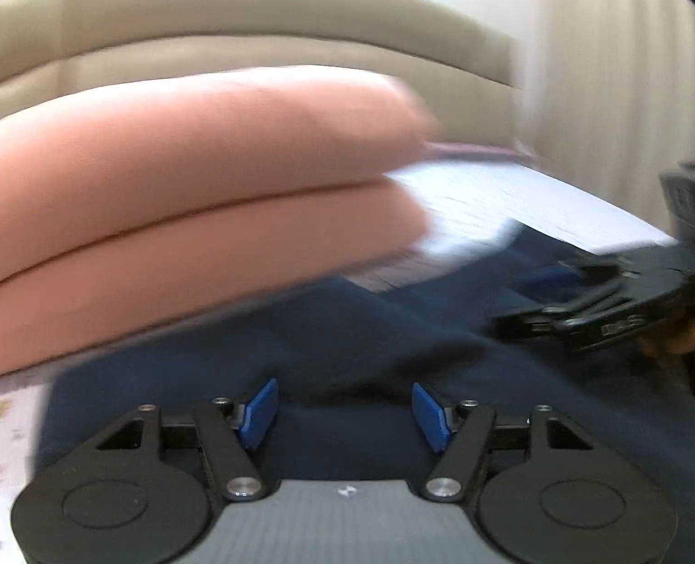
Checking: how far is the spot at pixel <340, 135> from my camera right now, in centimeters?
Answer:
25.9
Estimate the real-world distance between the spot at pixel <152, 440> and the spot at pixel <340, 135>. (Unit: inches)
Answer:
10.0
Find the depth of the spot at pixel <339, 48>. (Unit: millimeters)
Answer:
775
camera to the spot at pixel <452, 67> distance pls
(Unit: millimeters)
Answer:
994
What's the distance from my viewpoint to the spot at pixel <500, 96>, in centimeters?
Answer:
116.4
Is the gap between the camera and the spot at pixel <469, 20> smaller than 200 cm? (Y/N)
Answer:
Y
